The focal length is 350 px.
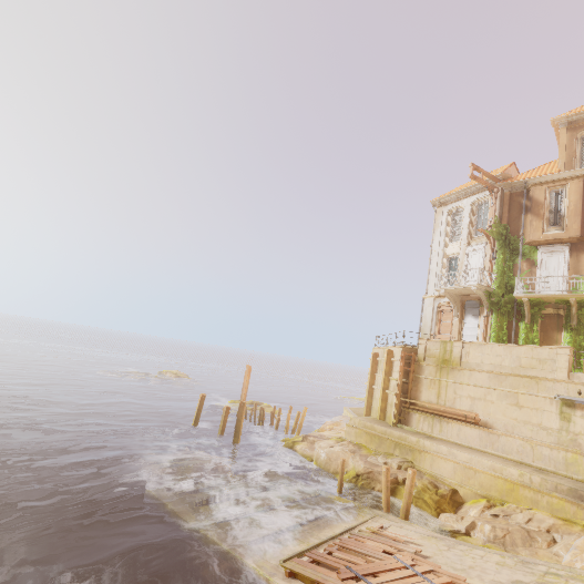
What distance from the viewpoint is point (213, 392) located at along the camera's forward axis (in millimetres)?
52409

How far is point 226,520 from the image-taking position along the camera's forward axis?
12563mm

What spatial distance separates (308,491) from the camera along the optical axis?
1655 centimetres

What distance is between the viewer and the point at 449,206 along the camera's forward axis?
2904 centimetres

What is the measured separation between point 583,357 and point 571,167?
12.2 meters

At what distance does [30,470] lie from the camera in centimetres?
1700

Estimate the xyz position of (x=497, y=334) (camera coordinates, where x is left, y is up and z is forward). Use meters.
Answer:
(-13.45, -2.84, 22.44)

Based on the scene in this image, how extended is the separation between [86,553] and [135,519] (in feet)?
8.47

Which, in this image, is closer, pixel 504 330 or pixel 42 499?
pixel 42 499

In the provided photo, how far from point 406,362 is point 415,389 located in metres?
1.74

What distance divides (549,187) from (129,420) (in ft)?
116

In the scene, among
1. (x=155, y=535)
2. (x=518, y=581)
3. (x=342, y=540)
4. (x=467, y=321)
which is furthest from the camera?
(x=467, y=321)

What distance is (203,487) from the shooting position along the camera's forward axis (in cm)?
1582

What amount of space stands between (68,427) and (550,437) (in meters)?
29.1

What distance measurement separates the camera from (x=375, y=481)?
17.5 metres

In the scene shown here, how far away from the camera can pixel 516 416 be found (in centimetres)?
1666

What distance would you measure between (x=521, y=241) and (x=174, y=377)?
50.7 m

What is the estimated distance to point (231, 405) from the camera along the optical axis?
37.3 meters

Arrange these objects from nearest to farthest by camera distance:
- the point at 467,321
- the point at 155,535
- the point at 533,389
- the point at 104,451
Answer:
the point at 155,535 < the point at 533,389 < the point at 104,451 < the point at 467,321

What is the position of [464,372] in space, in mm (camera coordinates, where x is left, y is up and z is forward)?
(-9773, -4629, 19293)

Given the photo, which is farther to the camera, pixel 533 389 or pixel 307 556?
pixel 533 389

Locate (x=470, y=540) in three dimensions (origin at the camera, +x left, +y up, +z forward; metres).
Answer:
(-7.04, -9.82, 13.09)

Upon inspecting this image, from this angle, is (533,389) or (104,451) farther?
(104,451)
